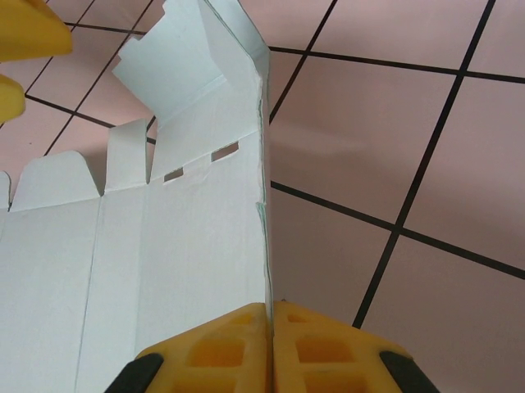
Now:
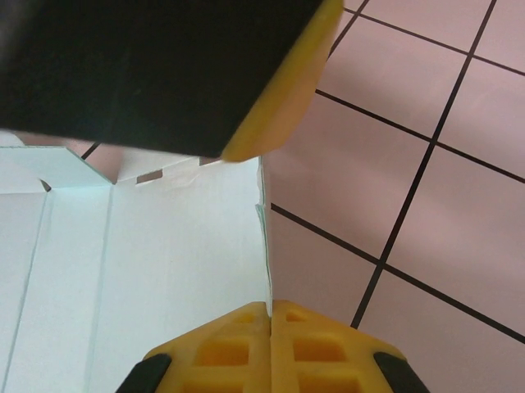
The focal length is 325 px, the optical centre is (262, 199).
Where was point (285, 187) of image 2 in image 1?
[294, 167]
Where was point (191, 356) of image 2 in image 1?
on the gripper
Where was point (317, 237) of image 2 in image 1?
[328, 210]
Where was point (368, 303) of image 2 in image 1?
[384, 272]
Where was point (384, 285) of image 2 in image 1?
[400, 252]
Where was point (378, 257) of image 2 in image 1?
[394, 222]
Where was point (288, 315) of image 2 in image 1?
on the gripper
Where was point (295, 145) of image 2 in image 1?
[303, 122]
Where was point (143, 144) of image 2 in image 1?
moved
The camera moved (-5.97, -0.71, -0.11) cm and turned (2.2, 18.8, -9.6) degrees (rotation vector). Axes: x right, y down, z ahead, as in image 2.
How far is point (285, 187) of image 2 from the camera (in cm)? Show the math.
Same point in image 1: (294, 167)
Lens distortion: small
Without the rotation = (294, 167) rotated by (-2.2, -18.8, 9.6) degrees = (190, 176)
Parallax in x = 190 − 285 = -95 px
Pixels from centre = 190 − 262 = -72 px
Depth = (focal length × move right − pixels from centre × move ahead) ÷ parallax = (325 × (-5.97) − (-72) × (-0.11)) ÷ (-95) = (-1940.25 − 7.92) ÷ (-95) = -1948.17 ÷ (-95) = 20.5 cm
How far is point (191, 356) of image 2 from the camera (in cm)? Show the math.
Same point in image 1: it moves with the camera, so can't triangulate
Depth ≈ 6.3 cm
